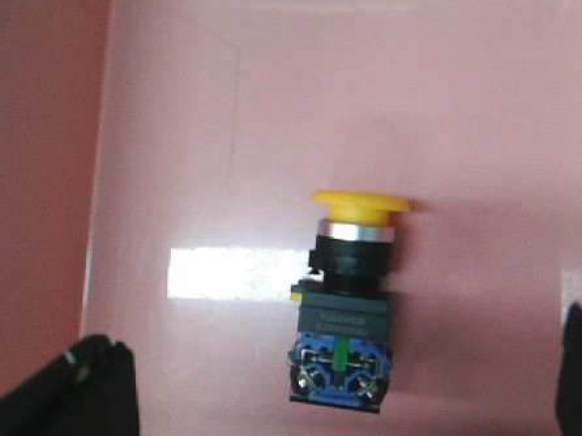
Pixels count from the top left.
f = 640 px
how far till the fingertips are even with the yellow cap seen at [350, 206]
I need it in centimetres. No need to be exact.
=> The yellow cap seen at [350, 206]: 12 centimetres.
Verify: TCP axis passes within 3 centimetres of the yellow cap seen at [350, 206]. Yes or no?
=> Yes
